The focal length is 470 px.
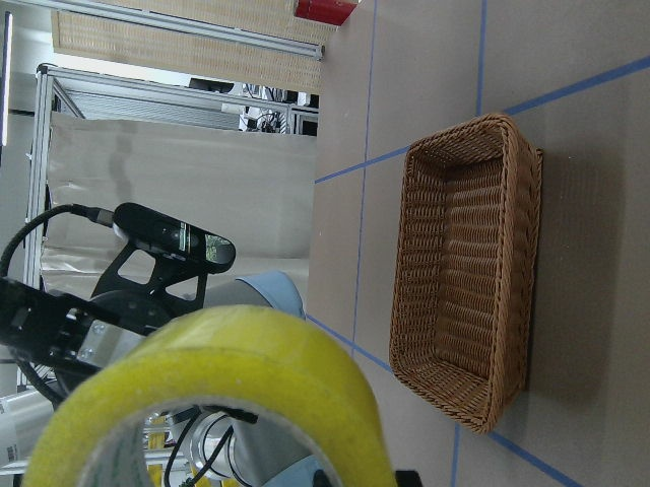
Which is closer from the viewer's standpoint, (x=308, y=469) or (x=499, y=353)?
(x=308, y=469)

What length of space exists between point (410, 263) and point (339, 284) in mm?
466

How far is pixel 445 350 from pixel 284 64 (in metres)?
1.527

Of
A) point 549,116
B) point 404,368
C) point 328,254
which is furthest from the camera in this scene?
point 328,254

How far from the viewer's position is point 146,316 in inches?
12.55

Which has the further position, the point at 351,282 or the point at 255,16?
the point at 255,16

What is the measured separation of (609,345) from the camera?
0.429 meters

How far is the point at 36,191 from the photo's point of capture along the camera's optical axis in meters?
1.712

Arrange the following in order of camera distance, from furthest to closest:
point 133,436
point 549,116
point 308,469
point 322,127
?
point 322,127, point 549,116, point 308,469, point 133,436

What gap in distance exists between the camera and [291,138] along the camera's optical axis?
1.989 metres

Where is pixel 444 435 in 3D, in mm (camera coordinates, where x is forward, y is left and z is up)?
(673, -171, -279)

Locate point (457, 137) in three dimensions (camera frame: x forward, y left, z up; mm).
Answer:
(578, -163, 129)

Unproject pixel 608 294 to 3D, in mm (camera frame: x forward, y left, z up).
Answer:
(433, -263, -49)

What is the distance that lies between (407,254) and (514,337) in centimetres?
21.5

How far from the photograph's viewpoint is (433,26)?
2.561ft

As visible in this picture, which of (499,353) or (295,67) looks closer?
(499,353)

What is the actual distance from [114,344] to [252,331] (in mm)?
213

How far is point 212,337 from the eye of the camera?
0.342 feet

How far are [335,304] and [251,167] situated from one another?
962 mm

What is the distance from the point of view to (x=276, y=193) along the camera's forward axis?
1964 millimetres

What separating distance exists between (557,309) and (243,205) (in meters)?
1.561

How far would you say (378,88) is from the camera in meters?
0.988

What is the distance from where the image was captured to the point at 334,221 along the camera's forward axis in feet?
3.945
